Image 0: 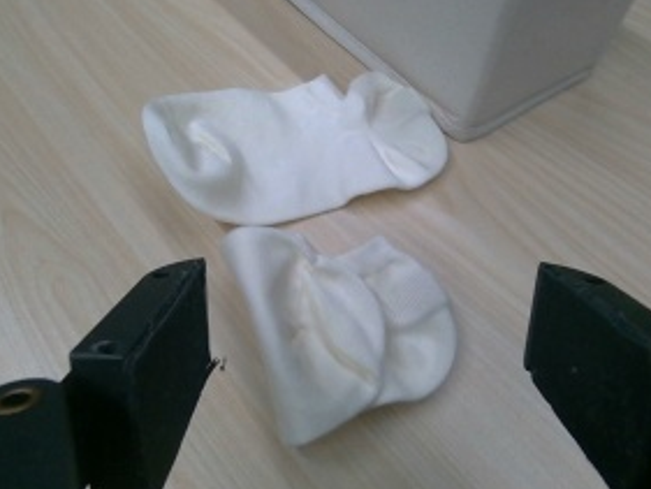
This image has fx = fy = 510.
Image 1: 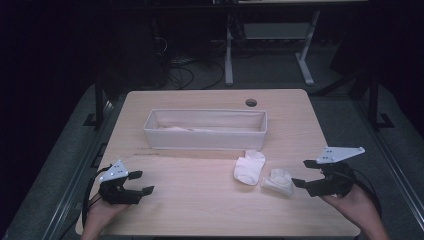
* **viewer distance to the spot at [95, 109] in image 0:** 28.4 centimeters.
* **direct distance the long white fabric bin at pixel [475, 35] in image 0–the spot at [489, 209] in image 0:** 8.1 centimeters.
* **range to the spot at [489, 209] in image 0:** 25.2 centimeters.
